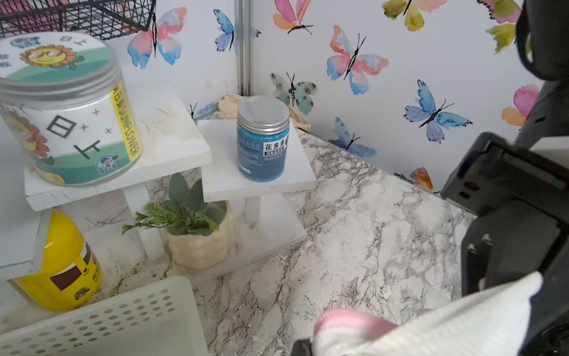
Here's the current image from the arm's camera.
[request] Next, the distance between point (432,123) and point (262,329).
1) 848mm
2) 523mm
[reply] 2
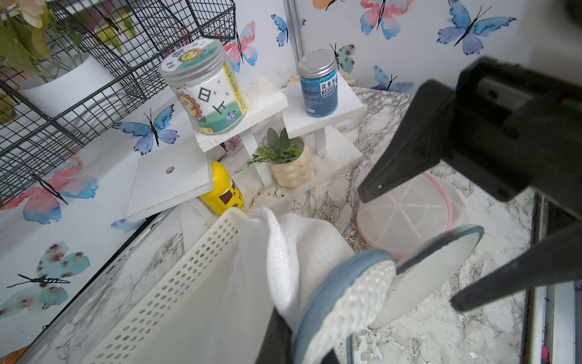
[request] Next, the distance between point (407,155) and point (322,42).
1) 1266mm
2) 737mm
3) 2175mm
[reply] 2
